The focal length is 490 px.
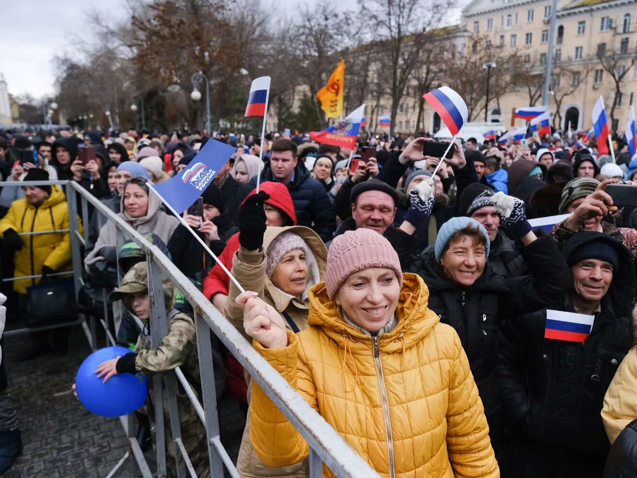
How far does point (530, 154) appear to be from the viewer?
397 inches

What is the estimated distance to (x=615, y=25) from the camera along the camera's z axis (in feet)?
180

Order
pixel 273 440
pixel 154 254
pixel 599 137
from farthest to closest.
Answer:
pixel 599 137
pixel 154 254
pixel 273 440

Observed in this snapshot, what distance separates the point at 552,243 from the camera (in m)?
2.53

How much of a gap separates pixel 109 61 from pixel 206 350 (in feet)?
151

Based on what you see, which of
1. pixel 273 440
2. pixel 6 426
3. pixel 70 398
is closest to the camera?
pixel 273 440

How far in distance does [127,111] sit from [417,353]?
54197 mm

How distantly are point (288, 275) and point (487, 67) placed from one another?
32.9 m

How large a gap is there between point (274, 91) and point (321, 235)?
103 feet

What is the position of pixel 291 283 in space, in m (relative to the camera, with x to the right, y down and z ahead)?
(-0.14, 0.22, 2.45)

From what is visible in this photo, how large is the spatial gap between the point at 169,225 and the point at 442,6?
2786 centimetres

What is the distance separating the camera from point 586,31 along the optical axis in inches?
2265

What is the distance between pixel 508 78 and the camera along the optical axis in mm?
43242

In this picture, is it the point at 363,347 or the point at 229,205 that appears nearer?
the point at 363,347

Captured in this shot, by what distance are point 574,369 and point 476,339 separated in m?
0.50

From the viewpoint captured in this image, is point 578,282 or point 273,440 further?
point 578,282

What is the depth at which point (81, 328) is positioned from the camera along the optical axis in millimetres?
6068

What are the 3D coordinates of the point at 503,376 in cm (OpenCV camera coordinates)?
(102, 76, 266)

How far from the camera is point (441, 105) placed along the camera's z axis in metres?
4.22

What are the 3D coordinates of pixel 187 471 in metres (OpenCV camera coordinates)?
(-0.77, 1.37, 2.89)

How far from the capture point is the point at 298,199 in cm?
504

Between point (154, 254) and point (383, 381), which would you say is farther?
point (154, 254)

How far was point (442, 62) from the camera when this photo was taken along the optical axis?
33.1m
